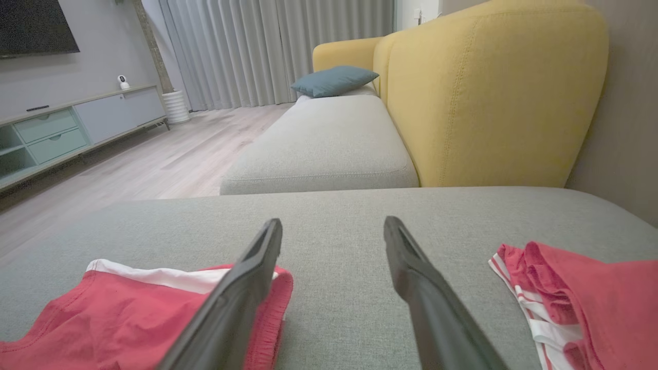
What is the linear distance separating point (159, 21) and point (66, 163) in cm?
228.4

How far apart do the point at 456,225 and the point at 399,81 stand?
0.869 meters

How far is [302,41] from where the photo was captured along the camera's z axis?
328.9 cm

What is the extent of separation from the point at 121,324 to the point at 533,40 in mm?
711

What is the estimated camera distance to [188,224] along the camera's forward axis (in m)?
0.433

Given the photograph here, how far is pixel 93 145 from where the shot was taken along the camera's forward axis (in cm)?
202.9

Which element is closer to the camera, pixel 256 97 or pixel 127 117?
pixel 127 117

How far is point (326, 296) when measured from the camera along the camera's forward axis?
10.85 inches

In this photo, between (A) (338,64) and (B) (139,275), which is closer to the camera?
(B) (139,275)

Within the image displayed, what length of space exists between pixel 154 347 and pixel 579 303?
0.354m

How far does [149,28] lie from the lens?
9.224ft

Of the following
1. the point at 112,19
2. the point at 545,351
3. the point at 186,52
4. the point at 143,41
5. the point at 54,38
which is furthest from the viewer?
the point at 186,52

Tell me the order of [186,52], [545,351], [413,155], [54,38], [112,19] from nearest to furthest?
1. [545,351]
2. [413,155]
3. [54,38]
4. [112,19]
5. [186,52]

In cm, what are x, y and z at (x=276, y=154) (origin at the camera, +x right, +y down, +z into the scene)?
(-15.8, -15.1, 75.2)

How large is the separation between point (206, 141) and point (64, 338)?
2.418 meters

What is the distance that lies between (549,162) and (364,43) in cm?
249.4

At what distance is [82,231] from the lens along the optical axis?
18.49 inches

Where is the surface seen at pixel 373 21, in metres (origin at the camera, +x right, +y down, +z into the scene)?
(0.546, -2.291, 3.099)

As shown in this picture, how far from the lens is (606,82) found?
44.7cm

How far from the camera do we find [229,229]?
1.328 ft

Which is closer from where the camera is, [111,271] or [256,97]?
[111,271]

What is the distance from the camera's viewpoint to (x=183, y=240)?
0.394 metres

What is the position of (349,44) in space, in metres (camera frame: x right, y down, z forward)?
(0.205, -1.622, 2.533)
